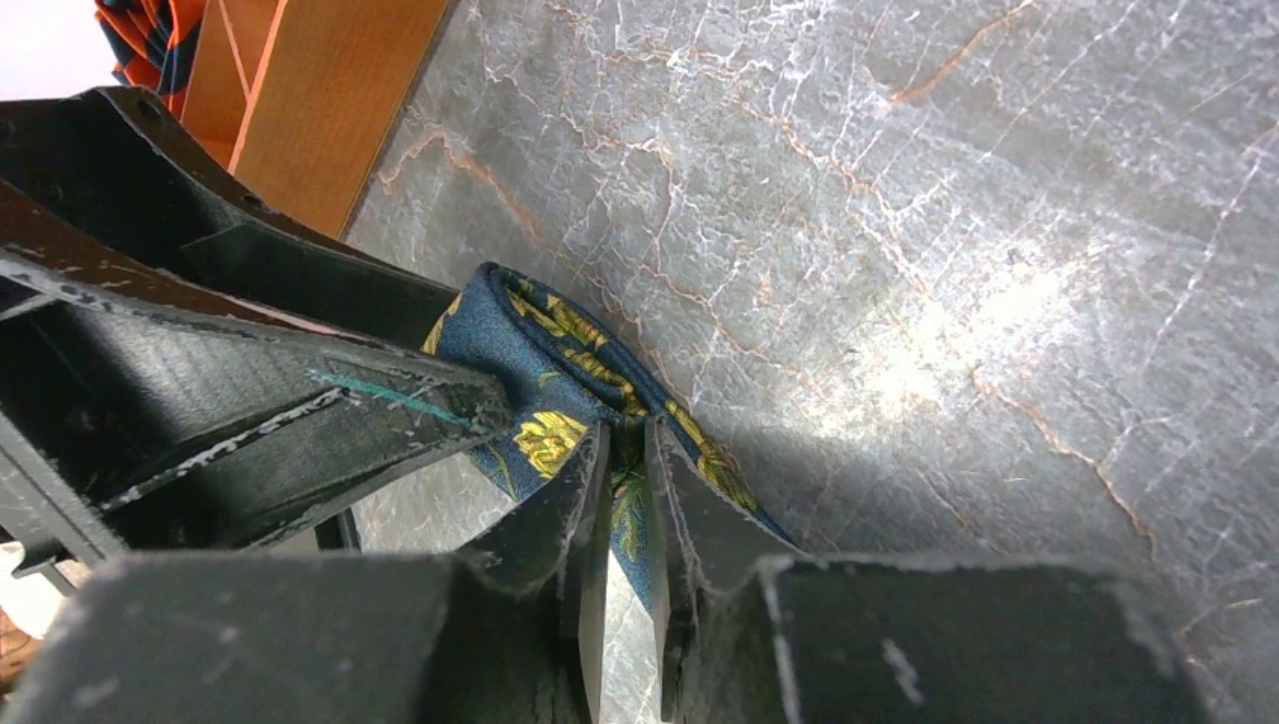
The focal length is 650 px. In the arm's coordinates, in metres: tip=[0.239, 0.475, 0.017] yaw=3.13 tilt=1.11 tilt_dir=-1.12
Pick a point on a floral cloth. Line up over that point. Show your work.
Floral cloth: at (513, 331)
Where the gripper would land: (629, 437)
Gap right in the picture ≈ -0.019 m
Gap up in the picture ≈ 0.024 m
Picture right, in the arm's axes = (cos(yaw), sin(yaw)) = (cos(3.13), sin(3.13)) = (-1.000, 0.012)
Picture up, in the arm's axes = (-sin(yaw), cos(yaw)) = (-0.012, -1.000)
Move = gap right × picture right + gap up × picture up = -0.019 × (-1.000, 0.012) + 0.024 × (-0.012, -1.000) = (0.019, -0.024) m
Goal = tip + move = (0.239, 0.475) + (0.019, -0.024) = (0.258, 0.451) m
Distance to move = √(0.019² + (-0.024)²) = 0.031 m
Lined up before moving (within 0.02 m)? 0.031 ≥ 0.02, so no
